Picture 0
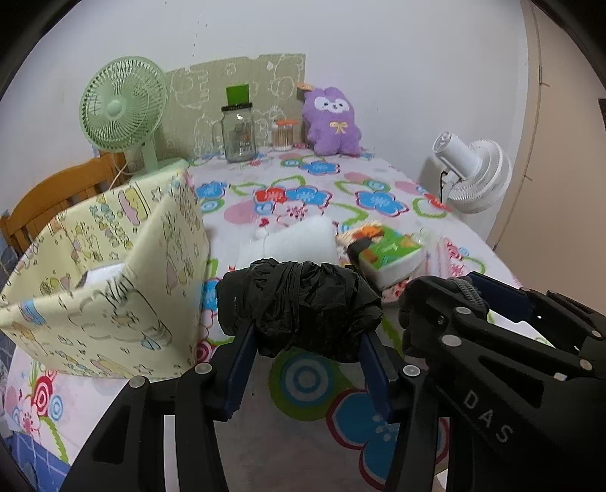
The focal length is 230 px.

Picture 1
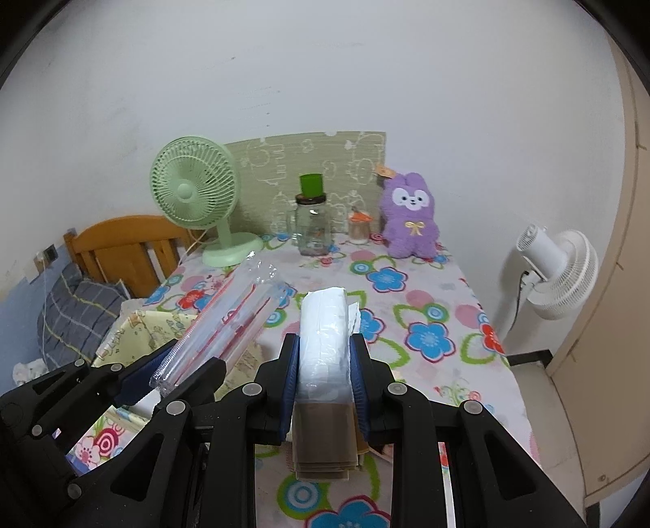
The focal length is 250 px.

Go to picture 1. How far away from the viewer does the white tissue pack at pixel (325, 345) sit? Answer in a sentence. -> The white tissue pack at pixel (325, 345) appears at a camera distance of 4.4 in.
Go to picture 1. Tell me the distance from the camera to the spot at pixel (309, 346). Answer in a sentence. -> The spot at pixel (309, 346) lies at roughly 4.5 in from the camera.
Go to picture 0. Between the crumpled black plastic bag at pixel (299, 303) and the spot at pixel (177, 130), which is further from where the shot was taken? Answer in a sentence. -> Of the two, the spot at pixel (177, 130) and the crumpled black plastic bag at pixel (299, 303), the farther is the spot at pixel (177, 130).
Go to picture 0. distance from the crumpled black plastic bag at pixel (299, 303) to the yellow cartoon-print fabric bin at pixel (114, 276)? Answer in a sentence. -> Between the crumpled black plastic bag at pixel (299, 303) and the yellow cartoon-print fabric bin at pixel (114, 276), the distance is 3.5 in.
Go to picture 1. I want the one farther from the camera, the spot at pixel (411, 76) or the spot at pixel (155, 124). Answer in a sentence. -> Of the spot at pixel (411, 76) and the spot at pixel (155, 124), the camera is farther from the spot at pixel (155, 124).
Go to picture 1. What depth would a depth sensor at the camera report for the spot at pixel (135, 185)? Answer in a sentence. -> The spot at pixel (135, 185) has a depth from the camera of 25.8 in.
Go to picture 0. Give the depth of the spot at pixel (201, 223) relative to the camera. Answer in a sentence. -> Relative to the camera, the spot at pixel (201, 223) sits at a depth of 8.1 in.
